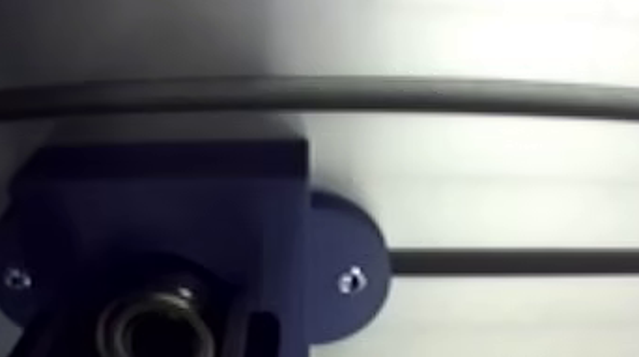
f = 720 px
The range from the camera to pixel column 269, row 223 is 17.1 centimeters.
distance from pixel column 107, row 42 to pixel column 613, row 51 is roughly 13.2 centimeters
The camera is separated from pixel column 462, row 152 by 19.1 centimeters.
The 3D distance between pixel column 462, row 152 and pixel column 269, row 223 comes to 5.7 centimeters.
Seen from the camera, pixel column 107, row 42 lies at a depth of 17.7 centimeters.
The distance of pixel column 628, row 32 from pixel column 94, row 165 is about 14.4 centimeters.
